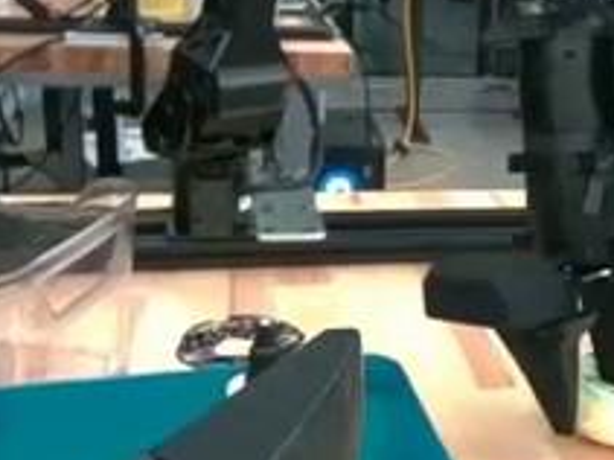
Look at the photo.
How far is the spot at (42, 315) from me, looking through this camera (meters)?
0.475 meters
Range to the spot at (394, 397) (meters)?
0.429 meters
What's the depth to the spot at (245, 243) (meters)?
0.729 meters
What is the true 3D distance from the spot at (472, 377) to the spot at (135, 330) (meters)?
0.220 meters
